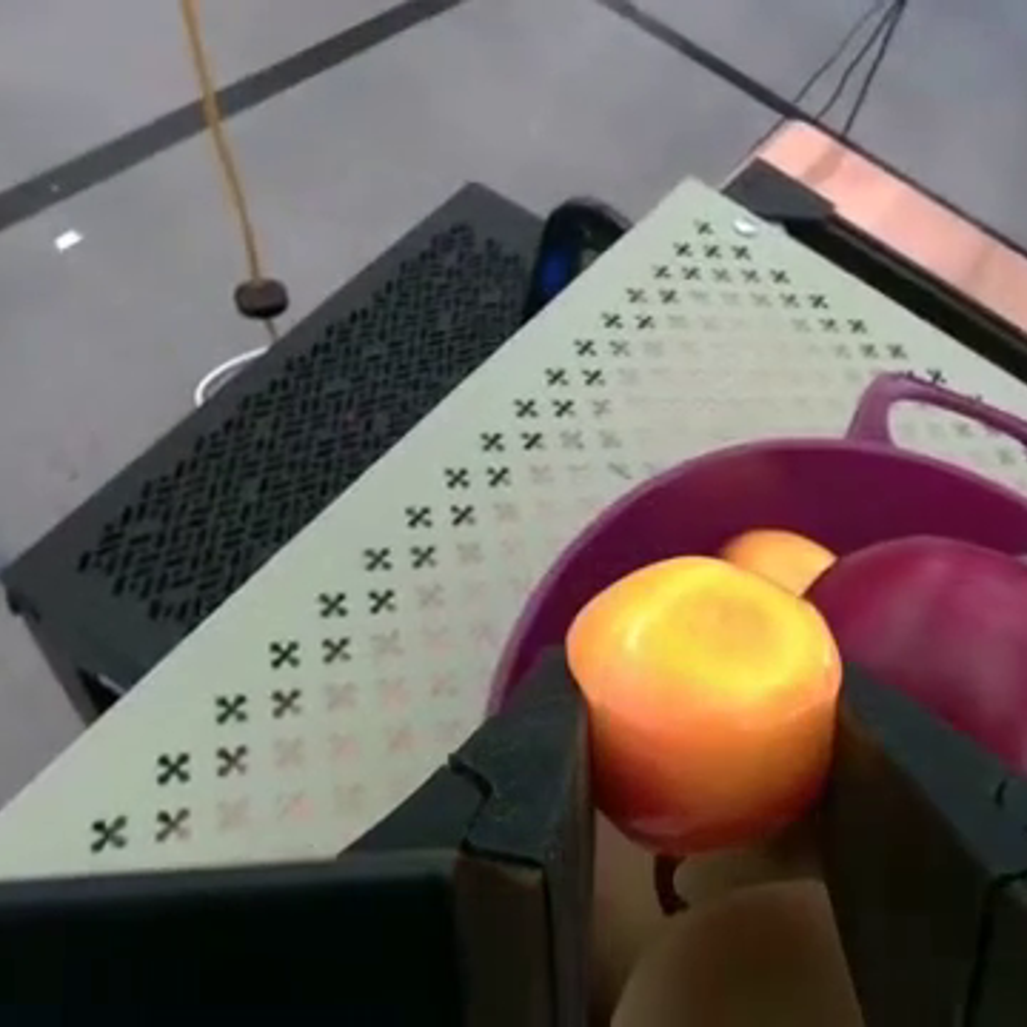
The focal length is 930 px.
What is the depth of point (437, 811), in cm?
6.8
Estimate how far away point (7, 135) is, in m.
1.52
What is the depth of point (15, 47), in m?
1.64
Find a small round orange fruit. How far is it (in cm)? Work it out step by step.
Location: (703, 651)
Endpoints: (682, 557), (739, 842)
Size in pixels = sqrt((739 - 682)^2 + (842 - 557)^2) = 291 px
Physical size: about 3.0 cm
Distance from the camera = focal length * physical size / size in pixels = 930 * 3.0 / 291 = 9.6 cm
